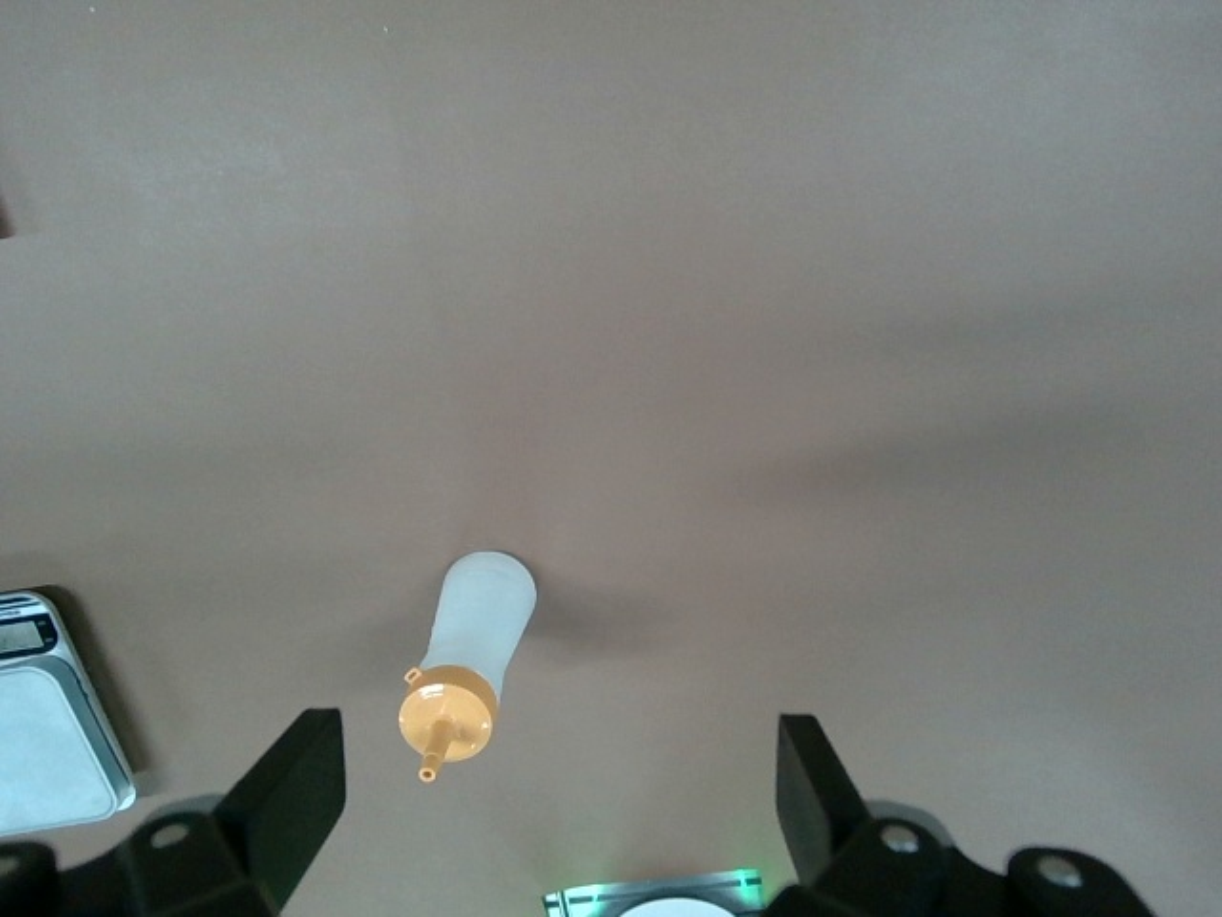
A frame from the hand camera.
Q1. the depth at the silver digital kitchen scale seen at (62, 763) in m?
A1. ~0.573 m.

